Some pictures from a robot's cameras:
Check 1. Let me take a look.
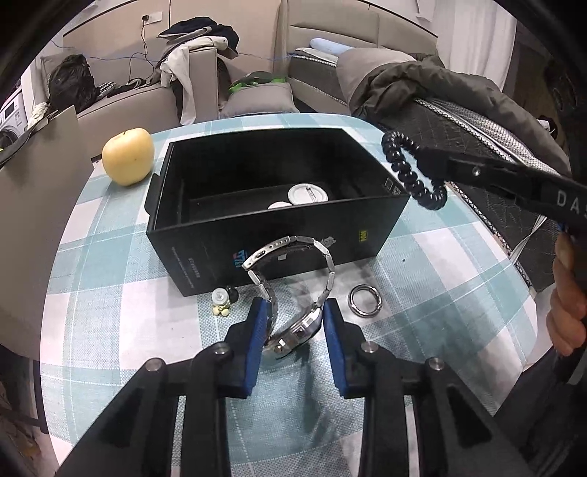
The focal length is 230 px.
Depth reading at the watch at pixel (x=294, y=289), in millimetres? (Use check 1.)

169

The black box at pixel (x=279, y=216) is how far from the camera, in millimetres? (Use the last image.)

122

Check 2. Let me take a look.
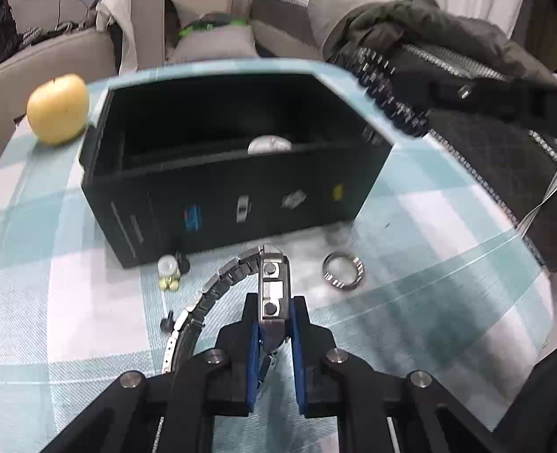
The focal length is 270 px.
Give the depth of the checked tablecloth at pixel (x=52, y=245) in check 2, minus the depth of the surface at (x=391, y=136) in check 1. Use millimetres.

49

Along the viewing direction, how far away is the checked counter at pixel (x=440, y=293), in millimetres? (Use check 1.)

178

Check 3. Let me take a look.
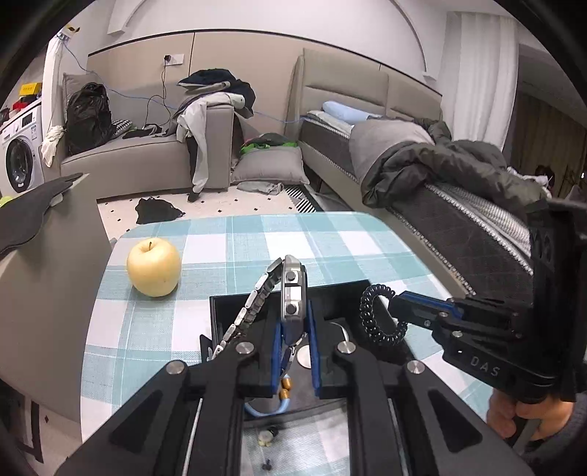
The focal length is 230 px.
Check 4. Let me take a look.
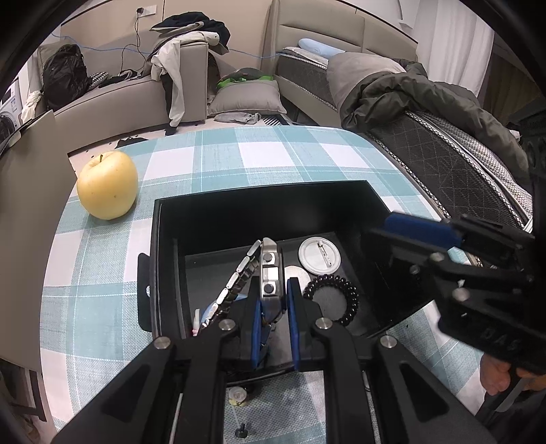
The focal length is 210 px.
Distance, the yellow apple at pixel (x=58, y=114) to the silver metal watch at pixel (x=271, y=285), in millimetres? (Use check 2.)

261

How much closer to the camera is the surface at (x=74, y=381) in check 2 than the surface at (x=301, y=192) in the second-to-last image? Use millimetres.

1294

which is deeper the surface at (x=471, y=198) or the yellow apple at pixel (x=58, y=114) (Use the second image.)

surface at (x=471, y=198)

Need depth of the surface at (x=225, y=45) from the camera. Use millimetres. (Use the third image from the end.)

1119

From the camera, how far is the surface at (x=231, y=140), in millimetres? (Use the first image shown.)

183

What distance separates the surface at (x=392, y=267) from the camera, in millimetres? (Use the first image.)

192

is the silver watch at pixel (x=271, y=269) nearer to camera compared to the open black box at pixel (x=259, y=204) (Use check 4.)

yes

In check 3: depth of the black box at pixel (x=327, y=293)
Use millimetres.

235

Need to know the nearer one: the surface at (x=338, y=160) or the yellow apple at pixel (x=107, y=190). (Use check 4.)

yellow apple at pixel (x=107, y=190)

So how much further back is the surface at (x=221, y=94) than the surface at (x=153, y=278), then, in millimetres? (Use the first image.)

1211

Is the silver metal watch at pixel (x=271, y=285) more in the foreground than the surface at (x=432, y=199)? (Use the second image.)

yes

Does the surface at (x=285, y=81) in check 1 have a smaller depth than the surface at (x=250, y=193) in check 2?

no

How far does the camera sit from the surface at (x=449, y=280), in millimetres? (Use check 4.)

61

